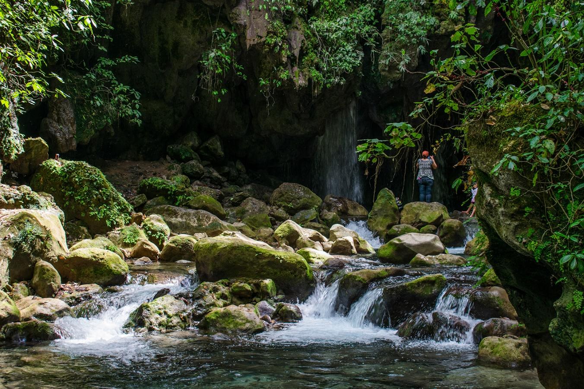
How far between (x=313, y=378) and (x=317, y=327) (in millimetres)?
2226

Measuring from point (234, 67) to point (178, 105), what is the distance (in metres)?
2.72

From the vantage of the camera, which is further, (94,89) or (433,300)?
(94,89)

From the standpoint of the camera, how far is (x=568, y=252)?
2311 millimetres

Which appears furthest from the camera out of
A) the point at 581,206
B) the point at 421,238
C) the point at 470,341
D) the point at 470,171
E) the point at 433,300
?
the point at 421,238

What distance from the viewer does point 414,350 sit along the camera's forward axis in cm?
495

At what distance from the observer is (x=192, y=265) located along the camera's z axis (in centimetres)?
903

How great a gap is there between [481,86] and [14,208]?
7983 mm

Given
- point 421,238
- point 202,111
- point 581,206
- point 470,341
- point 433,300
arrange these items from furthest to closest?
point 202,111
point 421,238
point 433,300
point 470,341
point 581,206

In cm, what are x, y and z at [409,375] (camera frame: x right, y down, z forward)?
(107, 165, 406)

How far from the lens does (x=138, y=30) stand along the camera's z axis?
1475cm

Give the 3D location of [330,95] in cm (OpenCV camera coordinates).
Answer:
(135, -349, 1575)

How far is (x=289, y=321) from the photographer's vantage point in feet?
21.1

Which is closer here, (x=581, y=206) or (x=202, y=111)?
(x=581, y=206)

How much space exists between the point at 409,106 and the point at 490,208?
46.1 ft

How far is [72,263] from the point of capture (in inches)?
288

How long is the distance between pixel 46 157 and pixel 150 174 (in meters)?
4.66

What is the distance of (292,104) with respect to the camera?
15.6 m

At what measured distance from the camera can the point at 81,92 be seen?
497 inches

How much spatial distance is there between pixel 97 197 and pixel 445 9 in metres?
11.7

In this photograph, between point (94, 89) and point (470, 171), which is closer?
point (470, 171)

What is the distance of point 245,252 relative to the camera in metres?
7.41

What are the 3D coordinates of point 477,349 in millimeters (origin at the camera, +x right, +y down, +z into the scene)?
(2033, 1702, 4875)
